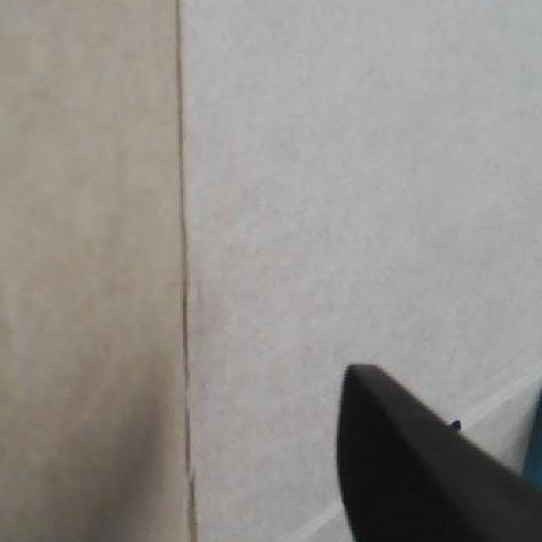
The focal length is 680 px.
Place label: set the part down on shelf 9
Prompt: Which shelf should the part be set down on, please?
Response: The part should be set down on shelf 9.

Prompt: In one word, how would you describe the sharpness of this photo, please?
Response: Blurry

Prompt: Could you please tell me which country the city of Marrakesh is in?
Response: Marrakesh is in Morocco.

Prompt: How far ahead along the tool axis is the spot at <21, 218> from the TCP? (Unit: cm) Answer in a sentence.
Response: In the gripper's forward direction, the gap from the tips to the spot at <21, 218> measures 1.7 centimeters.

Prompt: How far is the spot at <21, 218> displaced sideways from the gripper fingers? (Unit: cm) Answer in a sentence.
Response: Measured left/right from the fingertips, the spot at <21, 218> sits 3.1 centimeters left.

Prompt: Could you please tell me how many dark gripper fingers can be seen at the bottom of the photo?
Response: Just one

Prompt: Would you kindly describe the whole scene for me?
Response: The view is a close-up of two flat surfaces, a tan one on the left and a pale grey one on the right, meeting along a dark, nearly vertical line. A dark, pointed shape that looks like part of the gripper reaches in from the lower right. There is also a small patch of blue at the right edge.

